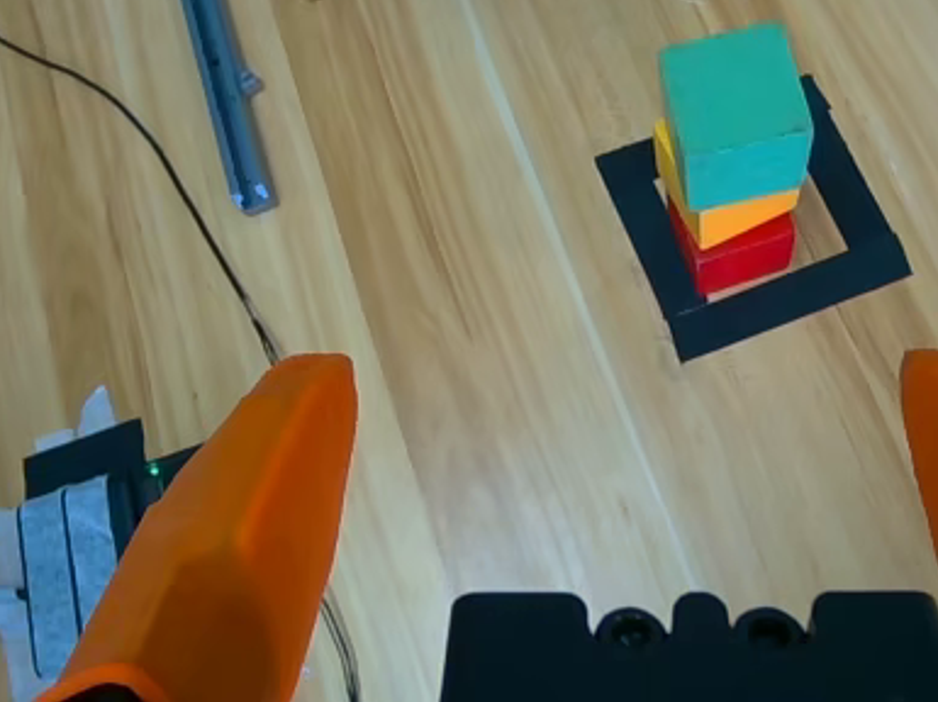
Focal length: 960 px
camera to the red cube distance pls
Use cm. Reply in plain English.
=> The camera is 37.6 centimeters from the red cube.
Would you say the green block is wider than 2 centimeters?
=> Yes.
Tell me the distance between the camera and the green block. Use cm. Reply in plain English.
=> Around 29.2 centimeters.
